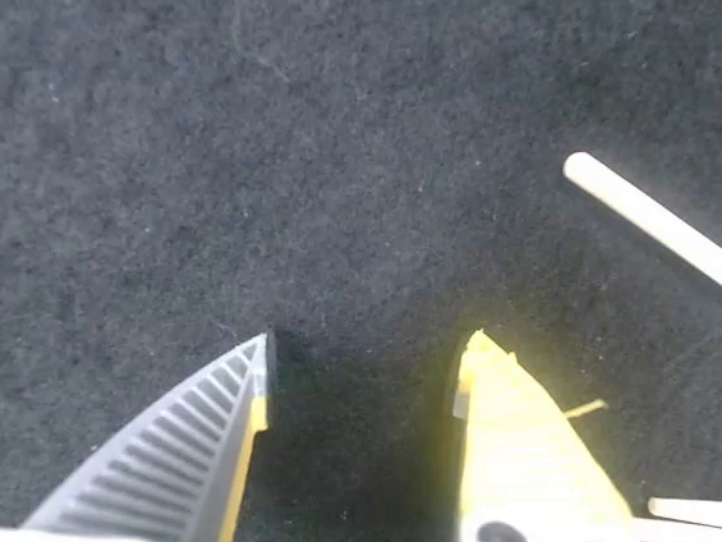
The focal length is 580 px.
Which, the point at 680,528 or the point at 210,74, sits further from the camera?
the point at 680,528

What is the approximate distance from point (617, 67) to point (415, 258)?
57 millimetres

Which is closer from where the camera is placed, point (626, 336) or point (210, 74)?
point (210, 74)

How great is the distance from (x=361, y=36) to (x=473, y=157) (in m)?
0.03

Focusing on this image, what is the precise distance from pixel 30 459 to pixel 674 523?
0.15 metres

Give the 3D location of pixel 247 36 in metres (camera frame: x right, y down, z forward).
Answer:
(-0.022, -0.046, 0.114)

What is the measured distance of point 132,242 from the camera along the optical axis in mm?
119

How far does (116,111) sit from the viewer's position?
0.373 ft

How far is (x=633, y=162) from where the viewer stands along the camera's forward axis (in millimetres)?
129

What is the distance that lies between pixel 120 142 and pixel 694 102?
0.12 metres

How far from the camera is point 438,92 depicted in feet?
0.40

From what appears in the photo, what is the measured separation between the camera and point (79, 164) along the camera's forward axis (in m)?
0.12

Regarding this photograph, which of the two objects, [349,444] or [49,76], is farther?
[349,444]

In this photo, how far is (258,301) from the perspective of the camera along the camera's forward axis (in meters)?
0.12

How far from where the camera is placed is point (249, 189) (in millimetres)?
119

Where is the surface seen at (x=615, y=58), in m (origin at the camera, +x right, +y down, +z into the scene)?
(0.052, -0.044, 0.124)

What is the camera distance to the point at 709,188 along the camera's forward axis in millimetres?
132

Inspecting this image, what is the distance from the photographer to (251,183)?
119 millimetres

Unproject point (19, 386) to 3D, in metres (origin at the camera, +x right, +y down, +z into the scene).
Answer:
(-0.073, 0.025, 0.122)

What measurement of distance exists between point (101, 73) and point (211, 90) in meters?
0.02
